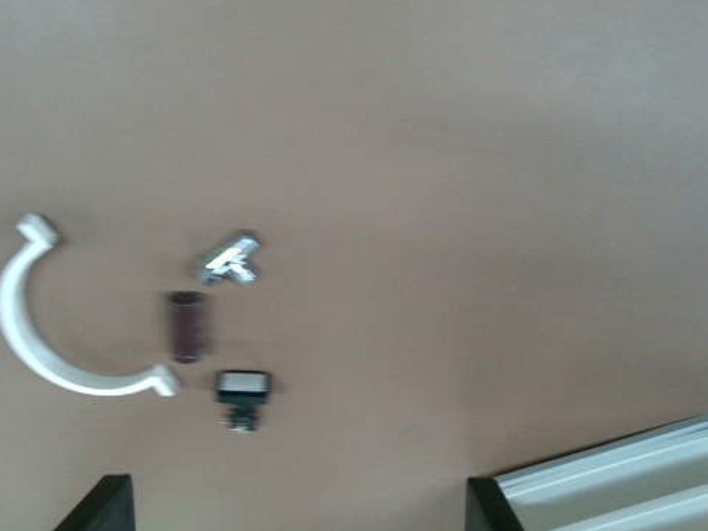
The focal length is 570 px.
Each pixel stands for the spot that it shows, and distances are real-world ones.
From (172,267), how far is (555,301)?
0.365m

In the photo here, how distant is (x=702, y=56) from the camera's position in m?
0.489

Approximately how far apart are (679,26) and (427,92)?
21.3 centimetres

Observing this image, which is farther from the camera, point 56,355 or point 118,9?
point 56,355

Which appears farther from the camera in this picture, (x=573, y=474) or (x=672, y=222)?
(x=573, y=474)

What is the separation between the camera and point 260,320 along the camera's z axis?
0.530 m

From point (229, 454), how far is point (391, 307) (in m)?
0.233

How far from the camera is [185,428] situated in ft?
1.847

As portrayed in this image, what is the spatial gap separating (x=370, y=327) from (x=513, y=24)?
0.944ft

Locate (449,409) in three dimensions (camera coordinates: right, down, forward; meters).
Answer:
(0.099, 0.150, 0.586)

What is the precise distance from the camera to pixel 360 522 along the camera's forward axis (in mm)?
628

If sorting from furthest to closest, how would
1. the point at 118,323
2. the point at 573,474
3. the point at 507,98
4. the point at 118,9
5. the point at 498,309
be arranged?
the point at 573,474 → the point at 498,309 → the point at 118,323 → the point at 507,98 → the point at 118,9

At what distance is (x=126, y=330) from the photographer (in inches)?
20.47

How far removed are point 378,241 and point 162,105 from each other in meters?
0.215

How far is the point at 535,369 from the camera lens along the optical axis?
58.0cm

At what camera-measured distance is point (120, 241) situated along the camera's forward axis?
491mm

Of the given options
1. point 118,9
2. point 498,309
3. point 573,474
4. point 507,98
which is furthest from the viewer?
point 573,474

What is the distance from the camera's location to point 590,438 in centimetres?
61.8

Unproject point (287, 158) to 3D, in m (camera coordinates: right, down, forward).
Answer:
(-0.056, -0.090, 0.482)

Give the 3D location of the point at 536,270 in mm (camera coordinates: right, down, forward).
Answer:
(173, 5, 541)

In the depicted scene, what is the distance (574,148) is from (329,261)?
23.7cm

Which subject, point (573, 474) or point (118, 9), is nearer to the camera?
point (118, 9)

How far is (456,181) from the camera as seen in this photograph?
504 millimetres
